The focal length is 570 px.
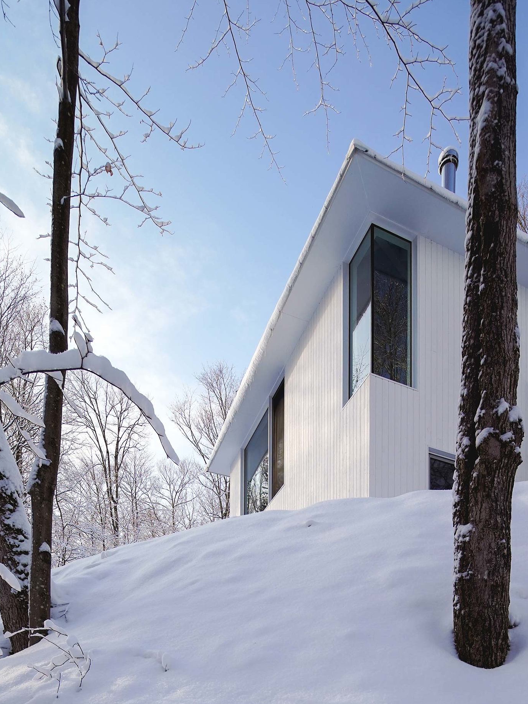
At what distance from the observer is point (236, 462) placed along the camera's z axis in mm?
11708

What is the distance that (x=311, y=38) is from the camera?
3.06 meters

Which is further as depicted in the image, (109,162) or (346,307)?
(346,307)

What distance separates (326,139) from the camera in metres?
3.35

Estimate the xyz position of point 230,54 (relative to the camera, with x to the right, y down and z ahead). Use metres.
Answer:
(-0.18, -1.64, 3.14)

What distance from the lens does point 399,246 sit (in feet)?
19.8

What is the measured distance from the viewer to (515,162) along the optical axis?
1.98 meters

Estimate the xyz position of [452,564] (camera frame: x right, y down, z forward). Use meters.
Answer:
(0.71, 0.80, 2.15)

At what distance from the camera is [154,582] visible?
2.76m

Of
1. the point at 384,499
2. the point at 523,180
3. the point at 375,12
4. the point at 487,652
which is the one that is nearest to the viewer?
the point at 487,652

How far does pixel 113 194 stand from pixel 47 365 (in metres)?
2.09

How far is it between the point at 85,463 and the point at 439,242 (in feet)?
40.8

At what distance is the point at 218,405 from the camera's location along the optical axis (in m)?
20.9

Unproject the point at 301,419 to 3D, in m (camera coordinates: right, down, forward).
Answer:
(0.50, 0.91, 7.64)

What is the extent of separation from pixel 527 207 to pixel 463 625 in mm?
16176

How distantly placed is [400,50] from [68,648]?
297cm

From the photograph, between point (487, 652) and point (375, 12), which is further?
point (375, 12)

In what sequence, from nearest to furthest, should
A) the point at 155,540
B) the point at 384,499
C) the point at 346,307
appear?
the point at 384,499
the point at 155,540
the point at 346,307

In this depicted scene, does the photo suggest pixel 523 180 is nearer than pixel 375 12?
No

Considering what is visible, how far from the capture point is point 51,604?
2.67 m

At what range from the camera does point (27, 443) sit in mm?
1315

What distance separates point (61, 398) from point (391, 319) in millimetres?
3947

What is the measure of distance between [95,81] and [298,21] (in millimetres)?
1192
